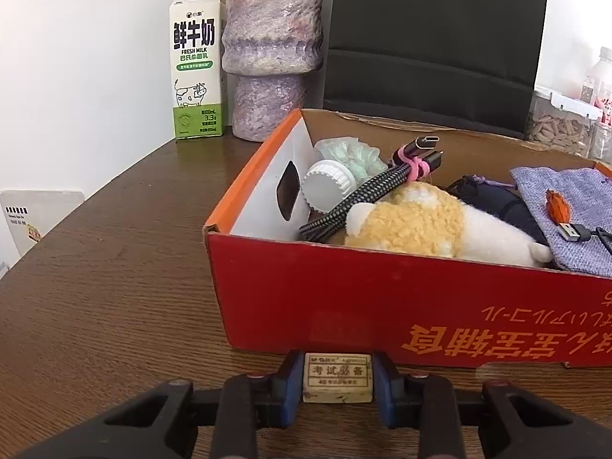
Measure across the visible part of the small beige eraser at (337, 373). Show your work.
Real span ≈ 2.2 cm
Opposite edges: (337, 353), (337, 403)
Apparent span = 403 − 353 = 50 px
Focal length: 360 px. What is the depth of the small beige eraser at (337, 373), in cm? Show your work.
Depth = focal length × real span ÷ apparent span = 360 × 2.2 ÷ 50 = 15.8 cm
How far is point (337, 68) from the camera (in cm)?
38.2
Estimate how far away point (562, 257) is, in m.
0.17
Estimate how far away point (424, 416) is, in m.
0.08
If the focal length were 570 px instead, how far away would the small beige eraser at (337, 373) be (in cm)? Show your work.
Depth = focal length × real span ÷ apparent span = 570 × 2.2 ÷ 50 = 25.1 cm
